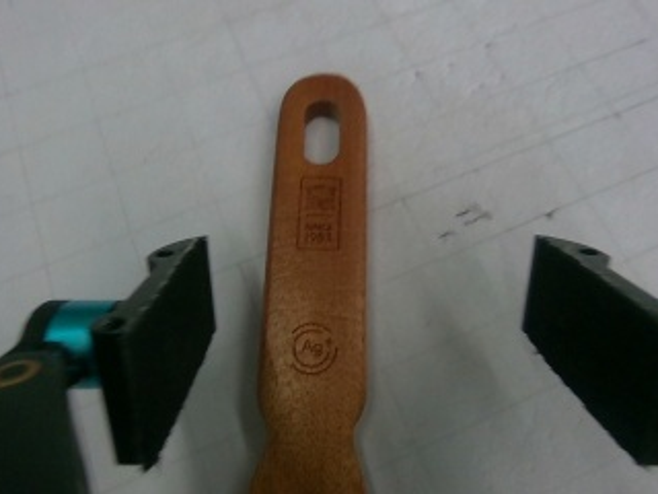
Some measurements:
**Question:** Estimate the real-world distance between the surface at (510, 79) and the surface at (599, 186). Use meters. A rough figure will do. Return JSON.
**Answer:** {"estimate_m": 0.04}

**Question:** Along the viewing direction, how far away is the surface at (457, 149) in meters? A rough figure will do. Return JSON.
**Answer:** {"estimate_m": 0.13}

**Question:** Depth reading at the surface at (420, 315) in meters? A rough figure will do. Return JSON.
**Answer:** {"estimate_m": 0.11}

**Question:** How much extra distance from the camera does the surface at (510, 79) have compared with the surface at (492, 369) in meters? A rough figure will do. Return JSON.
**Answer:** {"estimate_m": 0.03}

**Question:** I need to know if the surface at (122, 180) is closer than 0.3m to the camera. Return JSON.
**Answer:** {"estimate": true}

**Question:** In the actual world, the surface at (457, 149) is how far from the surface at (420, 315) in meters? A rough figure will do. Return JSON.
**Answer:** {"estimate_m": 0.05}

